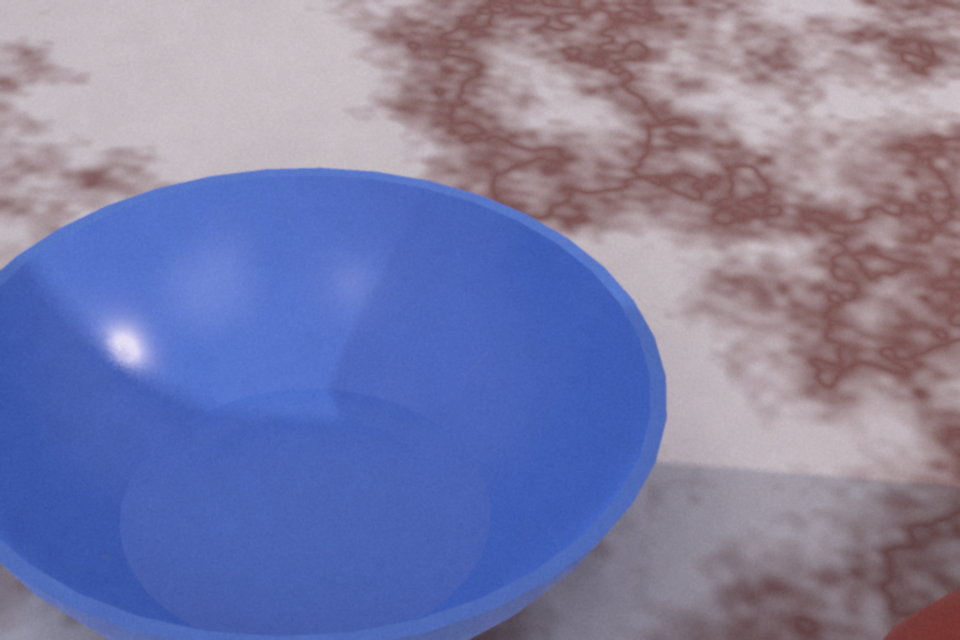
* **distance between the bowl located at (314, 410) and point (352, 395):** 1 centimeter
* **more remote of point (544, 219) and the bowl located at (314, 410):** point (544, 219)
* **lens-to-point (352, 395) distance:** 38 centimeters
